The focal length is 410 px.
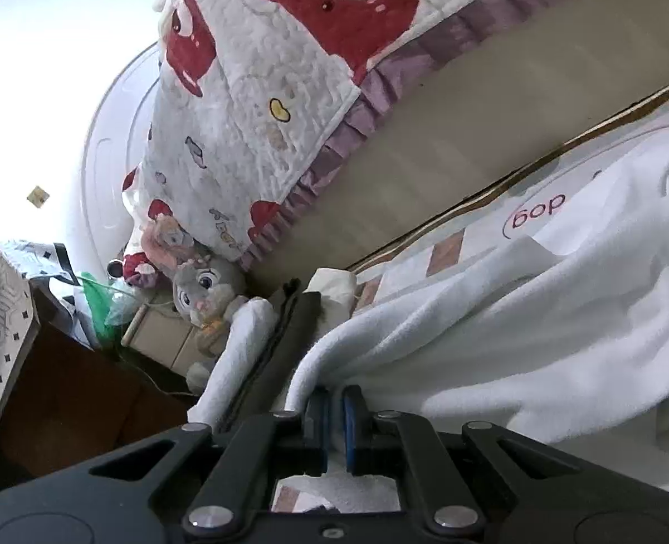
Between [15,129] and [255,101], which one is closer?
[255,101]

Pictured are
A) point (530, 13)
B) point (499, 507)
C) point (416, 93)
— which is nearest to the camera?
point (499, 507)

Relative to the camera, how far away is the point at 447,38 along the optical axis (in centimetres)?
38.2

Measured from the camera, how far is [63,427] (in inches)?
27.67

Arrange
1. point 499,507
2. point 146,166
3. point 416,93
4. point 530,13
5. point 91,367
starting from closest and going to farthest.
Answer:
1. point 499,507
2. point 530,13
3. point 416,93
4. point 91,367
5. point 146,166

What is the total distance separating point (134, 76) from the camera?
1453mm

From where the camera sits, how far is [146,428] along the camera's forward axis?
805 millimetres

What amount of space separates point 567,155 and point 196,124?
626 millimetres

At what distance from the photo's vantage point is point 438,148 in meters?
0.544

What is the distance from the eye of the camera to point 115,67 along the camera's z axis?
154.2 centimetres

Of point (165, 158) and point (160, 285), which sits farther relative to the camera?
point (160, 285)

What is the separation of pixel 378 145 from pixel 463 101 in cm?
15.4

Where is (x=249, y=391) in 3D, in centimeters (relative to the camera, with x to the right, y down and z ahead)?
(-13.1, 18.3, 60.7)

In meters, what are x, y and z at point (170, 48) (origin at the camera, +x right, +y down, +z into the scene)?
(-0.279, -0.390, 0.598)

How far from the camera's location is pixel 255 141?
2.169ft

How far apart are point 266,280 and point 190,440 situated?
3.302 ft

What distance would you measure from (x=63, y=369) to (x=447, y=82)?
2.929ft

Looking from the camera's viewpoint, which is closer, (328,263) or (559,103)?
(559,103)

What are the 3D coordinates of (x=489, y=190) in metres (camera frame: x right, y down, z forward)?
(0.220, -0.118, 0.552)

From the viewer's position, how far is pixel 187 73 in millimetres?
622

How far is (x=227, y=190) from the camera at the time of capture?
2.703ft

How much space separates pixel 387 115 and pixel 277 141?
19.7 cm

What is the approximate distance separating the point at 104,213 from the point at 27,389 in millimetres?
813
